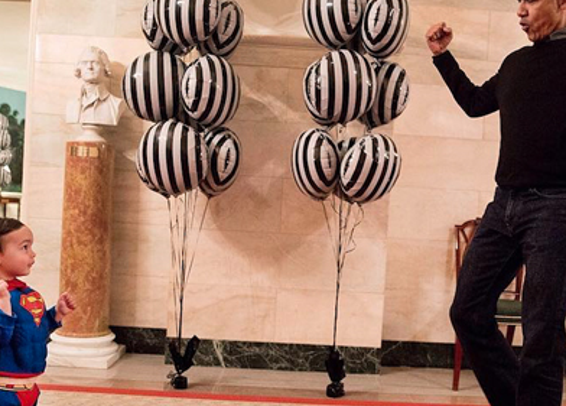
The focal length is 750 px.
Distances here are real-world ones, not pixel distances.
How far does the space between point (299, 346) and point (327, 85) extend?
5.06 feet

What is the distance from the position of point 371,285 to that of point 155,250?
1.36 meters

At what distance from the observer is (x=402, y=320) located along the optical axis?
4605 millimetres

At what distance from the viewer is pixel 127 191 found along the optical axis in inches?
181

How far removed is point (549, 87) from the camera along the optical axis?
221cm

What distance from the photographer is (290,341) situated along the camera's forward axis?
418 centimetres

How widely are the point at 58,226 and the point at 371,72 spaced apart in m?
2.23

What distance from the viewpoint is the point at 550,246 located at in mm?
2175

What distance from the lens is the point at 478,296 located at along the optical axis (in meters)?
2.42

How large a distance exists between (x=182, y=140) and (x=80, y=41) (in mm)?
1515

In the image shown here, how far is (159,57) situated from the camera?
3.53 m

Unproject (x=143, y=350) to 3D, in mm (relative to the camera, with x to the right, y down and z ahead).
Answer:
(-845, 896, 4570)

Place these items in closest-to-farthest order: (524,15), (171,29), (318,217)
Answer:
(524,15) → (171,29) → (318,217)

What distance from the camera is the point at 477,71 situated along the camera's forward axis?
182 inches

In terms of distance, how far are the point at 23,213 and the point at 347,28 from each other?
93.0 inches

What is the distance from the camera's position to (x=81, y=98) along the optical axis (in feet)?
14.0

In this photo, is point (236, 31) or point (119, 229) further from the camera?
point (119, 229)

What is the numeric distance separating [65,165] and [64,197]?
0.18 metres

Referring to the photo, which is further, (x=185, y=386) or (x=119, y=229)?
(x=119, y=229)

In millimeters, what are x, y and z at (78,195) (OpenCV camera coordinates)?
(-1126, -38, 4206)

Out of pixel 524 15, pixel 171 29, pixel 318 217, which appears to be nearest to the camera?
pixel 524 15

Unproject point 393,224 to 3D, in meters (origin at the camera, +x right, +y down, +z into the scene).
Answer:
(0.68, 0.13, 4.60)

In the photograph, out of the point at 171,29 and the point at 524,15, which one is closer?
the point at 524,15
